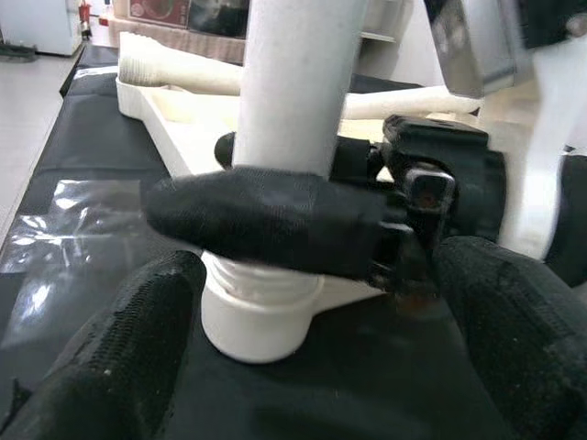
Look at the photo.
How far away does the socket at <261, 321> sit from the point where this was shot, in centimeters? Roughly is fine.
17 cm
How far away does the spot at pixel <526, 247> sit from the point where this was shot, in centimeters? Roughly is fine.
11 cm
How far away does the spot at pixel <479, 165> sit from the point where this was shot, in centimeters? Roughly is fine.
11 cm
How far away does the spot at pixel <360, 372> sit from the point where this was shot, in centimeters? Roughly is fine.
19 cm
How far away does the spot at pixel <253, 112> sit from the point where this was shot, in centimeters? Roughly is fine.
12 cm
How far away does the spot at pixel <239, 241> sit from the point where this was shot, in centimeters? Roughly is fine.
10 cm
